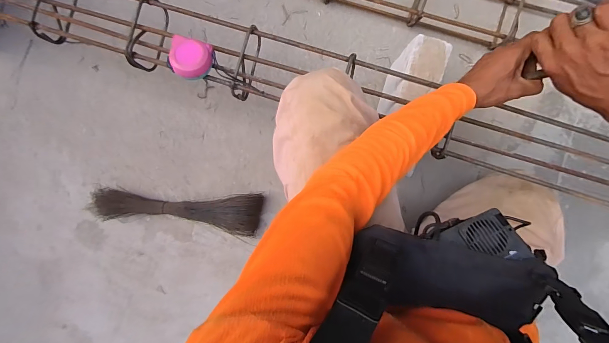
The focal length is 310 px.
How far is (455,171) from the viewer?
0.80 m

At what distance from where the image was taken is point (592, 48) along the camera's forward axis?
37.1cm

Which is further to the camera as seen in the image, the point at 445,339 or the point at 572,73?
the point at 572,73

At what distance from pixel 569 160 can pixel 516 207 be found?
32.8 centimetres

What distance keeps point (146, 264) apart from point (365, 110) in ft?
2.33

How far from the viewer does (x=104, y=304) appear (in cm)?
81.7

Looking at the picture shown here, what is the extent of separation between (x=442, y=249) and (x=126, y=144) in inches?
31.62

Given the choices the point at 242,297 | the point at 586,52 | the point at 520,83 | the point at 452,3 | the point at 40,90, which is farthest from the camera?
the point at 40,90

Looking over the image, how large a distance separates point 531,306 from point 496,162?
51.8 cm

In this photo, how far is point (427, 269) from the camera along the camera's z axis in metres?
0.34

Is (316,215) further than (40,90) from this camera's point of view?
No

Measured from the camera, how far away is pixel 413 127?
0.44m

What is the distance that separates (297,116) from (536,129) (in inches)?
26.70

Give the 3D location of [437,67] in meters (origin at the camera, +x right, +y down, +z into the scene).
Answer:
(0.255, -0.201, 0.594)

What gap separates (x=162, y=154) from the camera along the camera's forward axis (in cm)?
80.8

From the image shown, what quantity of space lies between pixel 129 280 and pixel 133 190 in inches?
9.63

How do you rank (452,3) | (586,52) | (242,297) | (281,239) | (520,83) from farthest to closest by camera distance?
(452,3)
(520,83)
(586,52)
(281,239)
(242,297)

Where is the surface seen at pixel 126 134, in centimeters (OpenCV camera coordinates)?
(-48.5, -10.2, 81.1)

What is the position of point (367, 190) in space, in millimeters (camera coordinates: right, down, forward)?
(79, 24, 392)

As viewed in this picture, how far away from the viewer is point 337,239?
0.32m

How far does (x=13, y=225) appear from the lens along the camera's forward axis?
2.803ft

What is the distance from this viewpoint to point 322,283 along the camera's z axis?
278 mm

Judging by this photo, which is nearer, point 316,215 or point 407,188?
point 316,215
